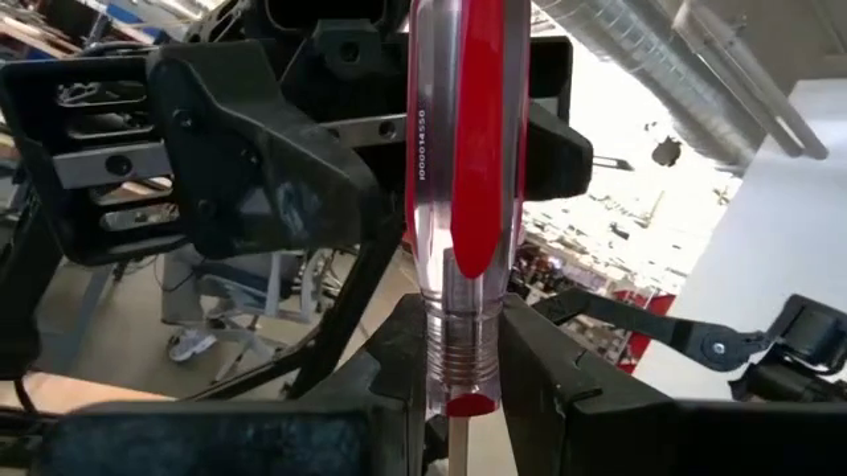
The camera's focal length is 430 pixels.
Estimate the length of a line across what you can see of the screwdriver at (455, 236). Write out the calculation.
Physical span ≈ 2.1 cm
Edge pixels: (412, 236), (517, 238)
Span in pixels = sqrt((517 - 412)^2 + (238 - 236)^2) = 105 px
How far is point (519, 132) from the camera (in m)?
0.08
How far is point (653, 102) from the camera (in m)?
3.11
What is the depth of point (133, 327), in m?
2.30
